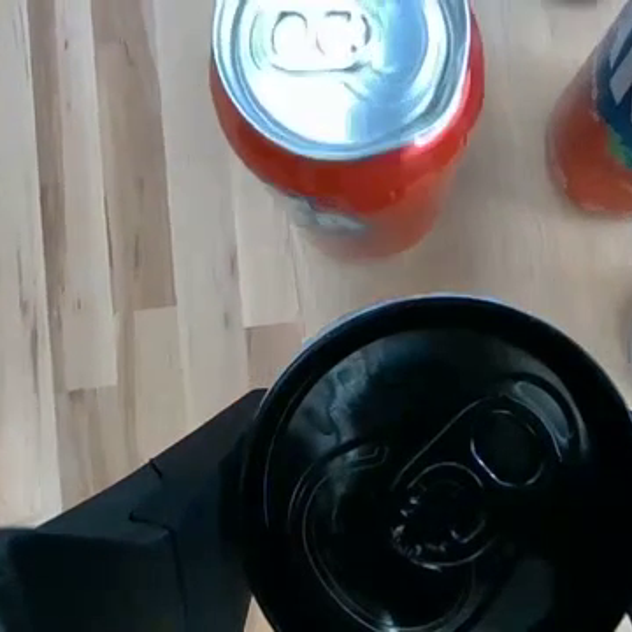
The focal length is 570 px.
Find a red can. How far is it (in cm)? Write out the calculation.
Pixel: (346, 81)
Edges: (223, 129), (471, 129)
Size in the image = 471 - 223 = 248 px
Physical size: about 5.5 cm
Depth = focal length * physical size / size in the image = 570 * 5.5 / 248 = 12.6 cm
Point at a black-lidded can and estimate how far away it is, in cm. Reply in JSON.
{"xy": [445, 497], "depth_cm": 7.7}
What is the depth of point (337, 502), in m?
0.078
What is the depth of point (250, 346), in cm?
38.5
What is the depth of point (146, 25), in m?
0.395
